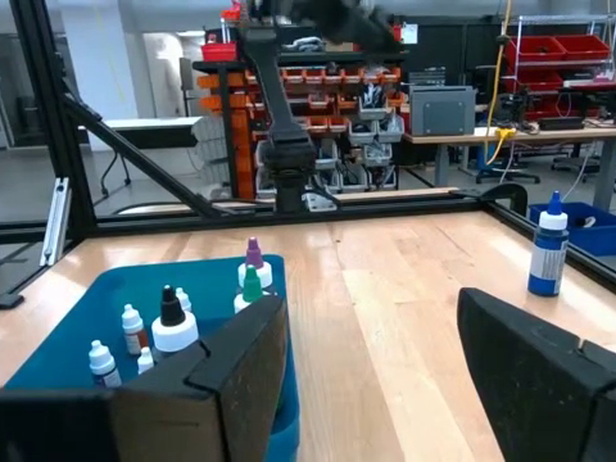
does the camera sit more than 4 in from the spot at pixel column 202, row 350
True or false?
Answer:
false
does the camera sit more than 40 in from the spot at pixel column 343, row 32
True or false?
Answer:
false
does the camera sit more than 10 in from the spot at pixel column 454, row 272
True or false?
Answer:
true
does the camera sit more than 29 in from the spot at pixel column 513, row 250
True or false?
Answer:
false
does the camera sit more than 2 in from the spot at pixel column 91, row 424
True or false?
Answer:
false
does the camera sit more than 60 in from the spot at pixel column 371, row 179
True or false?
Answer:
true
